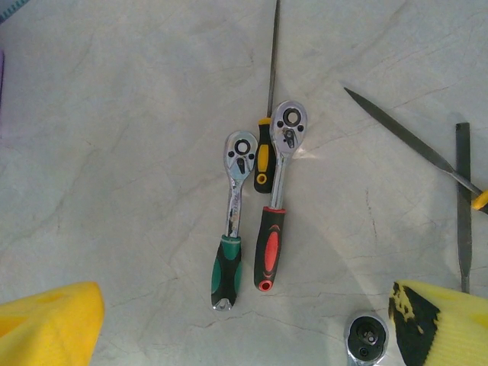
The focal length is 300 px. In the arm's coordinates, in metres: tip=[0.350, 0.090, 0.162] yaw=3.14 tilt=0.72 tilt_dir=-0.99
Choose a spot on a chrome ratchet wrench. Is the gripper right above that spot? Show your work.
Chrome ratchet wrench: at (241, 142)
Where the gripper would land: (330, 251)
Gap right in the image ≈ -0.062 m
Gap up in the image ≈ 0.087 m
Image right, in the arm's axes = (cos(yaw), sin(yaw)) = (cos(3.14), sin(3.14)) = (-1.000, 0.002)
Image up, in the arm's axes = (-sin(yaw), cos(yaw)) = (-0.002, -1.000)
Move = gap right × image right + gap up × image up = -0.062 × (-1.000, 0.002) + 0.087 × (-0.002, -1.000) = (0.062, -0.087) m
Target = tip + move = (0.350, 0.090) + (0.062, -0.087) = (0.412, 0.003) m
Distance to move = √(0.062² + (-0.087)²) = 0.107 m
Lined up (within 0.02 m)? 0.107 ≥ 0.02, so no
